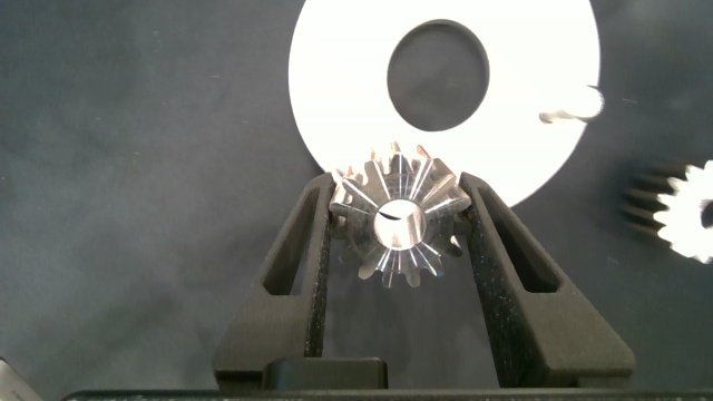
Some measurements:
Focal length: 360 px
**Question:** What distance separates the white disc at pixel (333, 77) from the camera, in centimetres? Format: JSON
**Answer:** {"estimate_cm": 16.7}

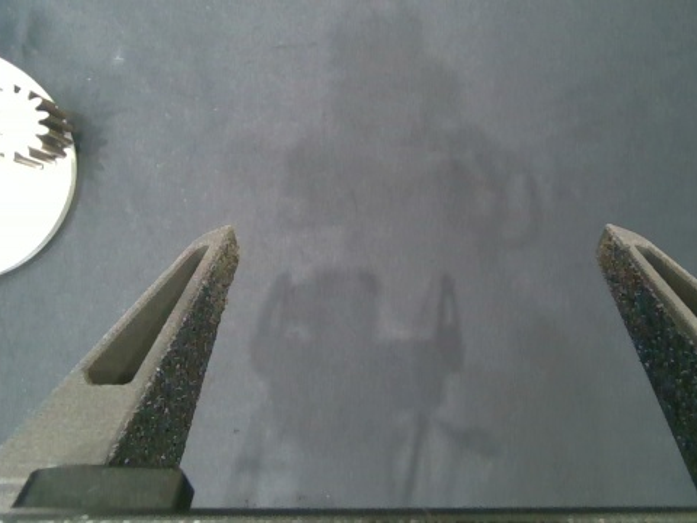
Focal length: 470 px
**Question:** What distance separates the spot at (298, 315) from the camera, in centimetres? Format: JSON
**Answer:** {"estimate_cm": 29.4}

